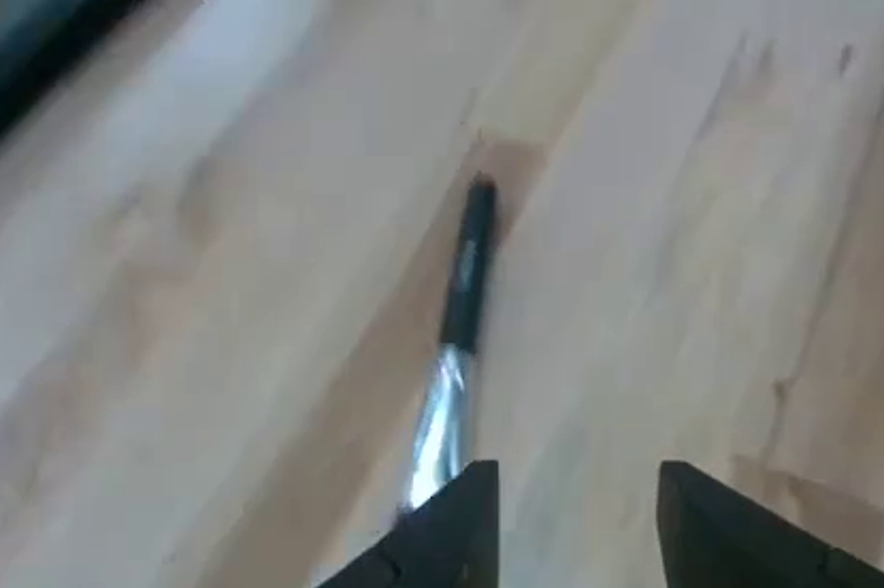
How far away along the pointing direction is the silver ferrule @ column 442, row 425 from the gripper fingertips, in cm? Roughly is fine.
9 cm.
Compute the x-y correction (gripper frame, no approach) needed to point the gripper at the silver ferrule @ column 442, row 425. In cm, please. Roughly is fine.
3 cm to the left and 3 cm down.
